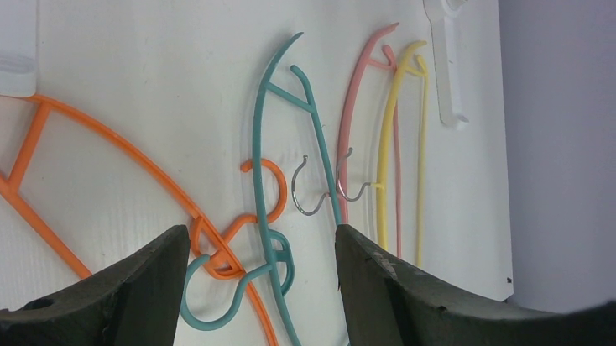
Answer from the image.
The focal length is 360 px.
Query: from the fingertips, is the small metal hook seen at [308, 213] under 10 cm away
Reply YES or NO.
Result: NO
